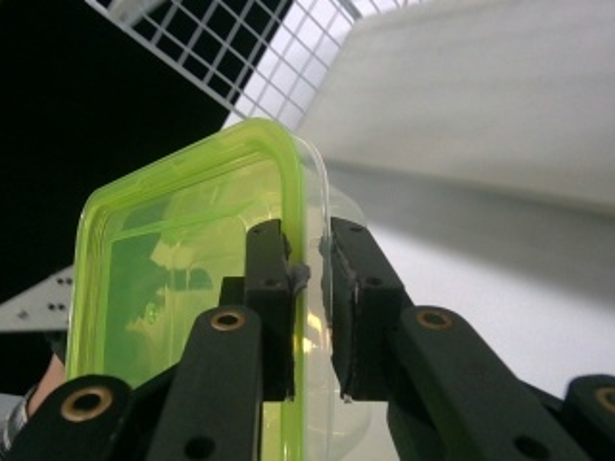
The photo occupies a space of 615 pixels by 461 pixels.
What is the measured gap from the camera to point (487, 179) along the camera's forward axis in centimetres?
24.2

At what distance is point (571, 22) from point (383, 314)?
0.837ft

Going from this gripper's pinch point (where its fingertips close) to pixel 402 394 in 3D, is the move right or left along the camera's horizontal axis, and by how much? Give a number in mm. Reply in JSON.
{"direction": "right", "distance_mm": 18}

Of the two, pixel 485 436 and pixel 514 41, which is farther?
pixel 514 41

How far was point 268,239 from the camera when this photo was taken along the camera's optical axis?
0.10 meters

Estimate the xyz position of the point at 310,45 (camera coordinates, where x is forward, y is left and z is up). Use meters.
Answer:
(0.484, -0.002, 0.214)

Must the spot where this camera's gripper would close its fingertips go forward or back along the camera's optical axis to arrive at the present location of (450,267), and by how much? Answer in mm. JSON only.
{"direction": "forward", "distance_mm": 138}

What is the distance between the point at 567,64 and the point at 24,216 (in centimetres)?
118.3

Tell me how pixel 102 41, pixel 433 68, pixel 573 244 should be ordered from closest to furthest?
pixel 573 244 → pixel 433 68 → pixel 102 41

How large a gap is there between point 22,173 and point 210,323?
1173 millimetres

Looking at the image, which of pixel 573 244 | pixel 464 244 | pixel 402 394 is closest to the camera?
pixel 402 394

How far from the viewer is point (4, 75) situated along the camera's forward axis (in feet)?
2.99

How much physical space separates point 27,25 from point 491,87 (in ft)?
3.52

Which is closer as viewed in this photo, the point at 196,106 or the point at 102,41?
the point at 102,41

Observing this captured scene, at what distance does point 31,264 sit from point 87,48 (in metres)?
0.59

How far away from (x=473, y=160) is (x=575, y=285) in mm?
87

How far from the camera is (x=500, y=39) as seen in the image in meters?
0.28

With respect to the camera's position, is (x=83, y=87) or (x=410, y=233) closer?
(x=410, y=233)

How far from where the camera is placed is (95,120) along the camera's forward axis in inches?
41.72

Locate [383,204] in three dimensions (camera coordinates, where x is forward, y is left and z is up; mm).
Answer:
(306, -54, 19)

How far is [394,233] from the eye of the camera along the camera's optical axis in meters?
0.29

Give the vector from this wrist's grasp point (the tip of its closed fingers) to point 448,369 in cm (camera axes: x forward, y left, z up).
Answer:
(-5.1, -2.2, -1.2)

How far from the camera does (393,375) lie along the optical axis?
77 millimetres

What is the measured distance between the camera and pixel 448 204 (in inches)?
10.60

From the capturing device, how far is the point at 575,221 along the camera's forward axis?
21.6 cm

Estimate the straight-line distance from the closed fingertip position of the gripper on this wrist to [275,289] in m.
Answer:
0.03

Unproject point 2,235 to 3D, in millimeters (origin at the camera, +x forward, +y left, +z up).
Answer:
(1006, 790, -13)
